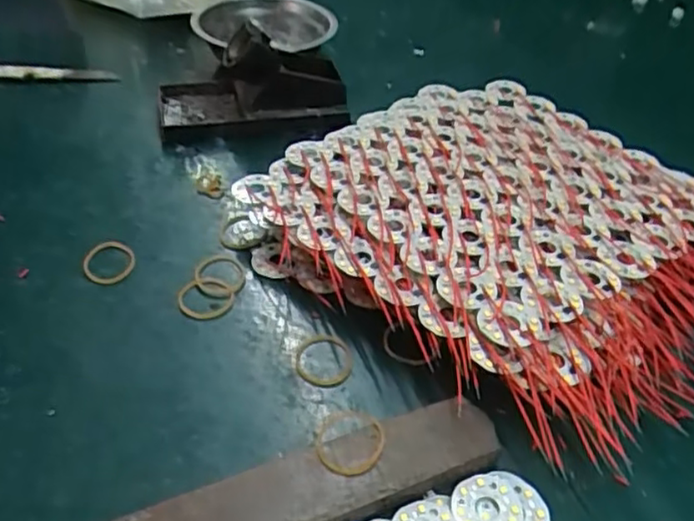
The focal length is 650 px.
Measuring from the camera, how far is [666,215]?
1.298 feet

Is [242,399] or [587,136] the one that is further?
[587,136]

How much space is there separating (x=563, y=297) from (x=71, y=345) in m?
0.261

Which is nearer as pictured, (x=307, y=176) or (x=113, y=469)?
(x=113, y=469)

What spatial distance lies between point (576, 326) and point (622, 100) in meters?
0.519

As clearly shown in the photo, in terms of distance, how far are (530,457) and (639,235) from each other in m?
0.153

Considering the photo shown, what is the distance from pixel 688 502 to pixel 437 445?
121mm

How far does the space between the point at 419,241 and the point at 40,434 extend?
0.706ft

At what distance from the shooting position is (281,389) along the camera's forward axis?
0.333 metres

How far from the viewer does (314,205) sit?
0.397 m

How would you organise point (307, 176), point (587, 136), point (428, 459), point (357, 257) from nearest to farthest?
point (428, 459), point (357, 257), point (307, 176), point (587, 136)

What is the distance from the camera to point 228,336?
1.173 feet

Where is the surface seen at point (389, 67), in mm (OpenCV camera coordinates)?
(43, -195, 655)

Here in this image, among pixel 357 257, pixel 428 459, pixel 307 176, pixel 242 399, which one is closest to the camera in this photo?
pixel 428 459

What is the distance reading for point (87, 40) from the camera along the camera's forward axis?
2.248ft

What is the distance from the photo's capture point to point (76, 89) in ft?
1.826

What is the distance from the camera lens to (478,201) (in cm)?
39.8

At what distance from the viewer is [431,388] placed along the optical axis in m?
0.344

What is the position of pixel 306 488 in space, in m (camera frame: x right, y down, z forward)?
(-0.017, 0.098, 0.280)

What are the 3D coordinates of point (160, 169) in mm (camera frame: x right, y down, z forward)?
(-133, -64, 462)

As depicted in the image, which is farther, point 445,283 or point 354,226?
point 354,226

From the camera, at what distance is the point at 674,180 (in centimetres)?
42.5

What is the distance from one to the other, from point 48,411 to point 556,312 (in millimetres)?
255
